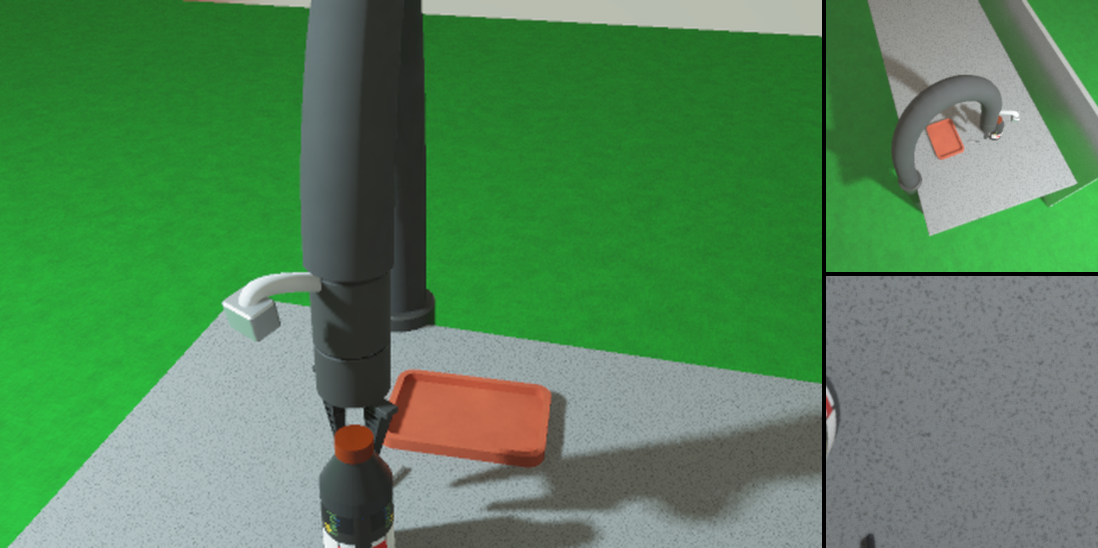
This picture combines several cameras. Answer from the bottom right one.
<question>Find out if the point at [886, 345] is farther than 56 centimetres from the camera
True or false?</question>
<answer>False</answer>
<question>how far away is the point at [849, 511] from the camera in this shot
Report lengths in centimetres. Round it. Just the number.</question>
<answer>24</answer>
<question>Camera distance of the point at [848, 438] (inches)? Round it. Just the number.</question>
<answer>9</answer>
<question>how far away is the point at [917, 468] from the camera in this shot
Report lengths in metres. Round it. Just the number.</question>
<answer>0.24</answer>
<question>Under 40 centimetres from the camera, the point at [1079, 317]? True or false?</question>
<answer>True</answer>
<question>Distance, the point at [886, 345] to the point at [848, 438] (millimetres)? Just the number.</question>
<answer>48</answer>
